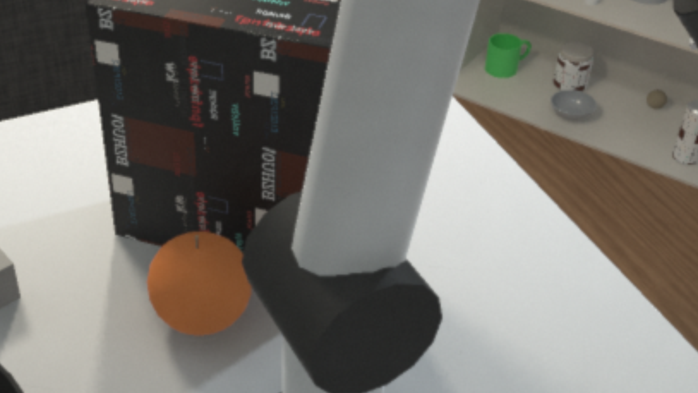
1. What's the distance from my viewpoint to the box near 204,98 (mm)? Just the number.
686
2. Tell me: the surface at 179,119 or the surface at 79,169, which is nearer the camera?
surface at 179,119
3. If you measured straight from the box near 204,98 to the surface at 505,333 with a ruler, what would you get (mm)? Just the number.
263
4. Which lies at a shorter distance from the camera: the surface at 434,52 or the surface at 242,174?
surface at 434,52
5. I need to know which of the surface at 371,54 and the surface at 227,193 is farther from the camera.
surface at 227,193
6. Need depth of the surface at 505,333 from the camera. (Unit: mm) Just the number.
739
